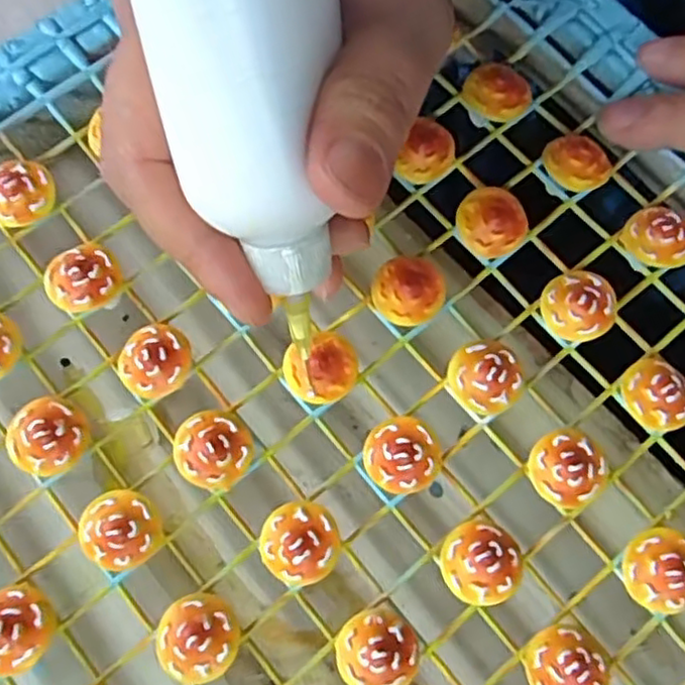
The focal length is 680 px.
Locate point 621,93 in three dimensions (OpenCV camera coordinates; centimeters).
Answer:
(8.7, -7.6, 21.0)

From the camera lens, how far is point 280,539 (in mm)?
167

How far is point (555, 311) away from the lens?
0.184m

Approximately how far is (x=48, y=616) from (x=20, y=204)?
112 millimetres

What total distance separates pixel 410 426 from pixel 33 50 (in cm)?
16.5

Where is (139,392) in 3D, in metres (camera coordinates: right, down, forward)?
(-0.054, 0.014, 0.183)

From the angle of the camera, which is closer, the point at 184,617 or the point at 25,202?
the point at 184,617

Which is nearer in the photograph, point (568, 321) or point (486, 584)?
point (486, 584)

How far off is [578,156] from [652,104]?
0.026m

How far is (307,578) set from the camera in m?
0.166

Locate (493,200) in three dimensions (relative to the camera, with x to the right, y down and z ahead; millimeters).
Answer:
(43, -40, 192)

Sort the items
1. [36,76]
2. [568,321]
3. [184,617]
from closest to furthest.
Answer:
[184,617], [568,321], [36,76]

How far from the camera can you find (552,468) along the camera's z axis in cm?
16.9

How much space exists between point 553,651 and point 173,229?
0.427 ft

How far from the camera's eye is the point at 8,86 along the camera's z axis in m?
0.216

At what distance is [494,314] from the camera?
22.0 centimetres

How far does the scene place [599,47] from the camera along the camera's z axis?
21.4 centimetres

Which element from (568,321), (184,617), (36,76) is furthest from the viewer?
(36,76)

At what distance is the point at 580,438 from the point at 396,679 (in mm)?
75

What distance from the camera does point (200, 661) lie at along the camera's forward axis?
0.160 metres

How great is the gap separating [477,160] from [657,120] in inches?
2.02

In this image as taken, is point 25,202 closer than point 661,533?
No

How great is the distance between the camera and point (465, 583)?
0.163 m
